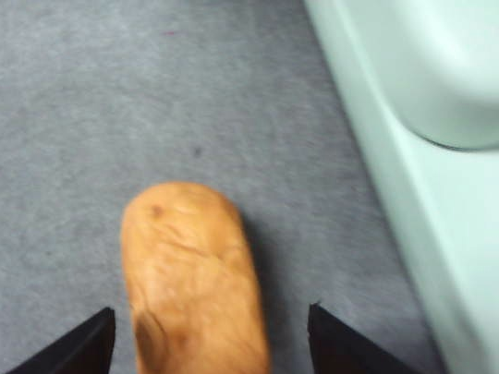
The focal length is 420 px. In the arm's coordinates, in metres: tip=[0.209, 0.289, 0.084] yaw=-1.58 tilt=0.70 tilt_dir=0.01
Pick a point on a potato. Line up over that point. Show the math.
Potato: at (204, 365)
Where the gripper would land: (213, 323)
Offset right in the image ≈ -0.003 m
Offset up in the image ≈ -0.013 m
Image right, in the arm's axes = (cos(yaw), sin(yaw)) = (cos(-1.58), sin(-1.58)) = (-0.009, -1.000)
Image up, in the arm's axes = (-sin(yaw), cos(yaw)) = (1.000, -0.009)
Move = offset right × image right + offset up × image up = -0.003 × (-0.009, -1.000) + (-0.013) × (1.000, -0.009) = (-0.013, 0.003) m
Target = tip + move = (0.209, 0.289) + (-0.013, 0.003) = (0.196, 0.292) m
Distance to move = √((-0.013)² + 0.003²) = 0.013 m
Lined up before moving (within 0.02 m)? 0.013 < 0.02, so yes
